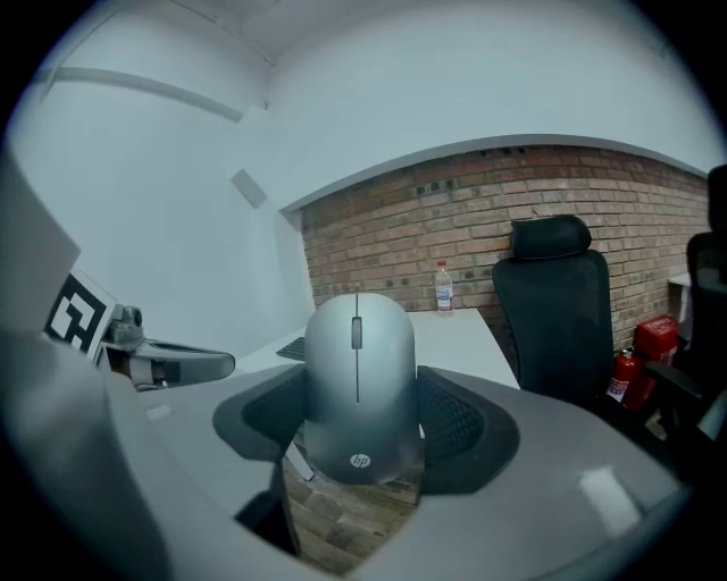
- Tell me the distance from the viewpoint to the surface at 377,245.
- 83.8 centimeters
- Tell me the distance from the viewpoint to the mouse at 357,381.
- 7.5 centimeters
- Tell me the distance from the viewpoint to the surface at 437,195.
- 68.1 centimeters
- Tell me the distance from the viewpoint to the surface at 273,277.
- 87.2 centimeters
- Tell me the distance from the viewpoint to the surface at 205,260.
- 60.4 centimeters
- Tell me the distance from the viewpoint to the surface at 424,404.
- 7.5 centimeters
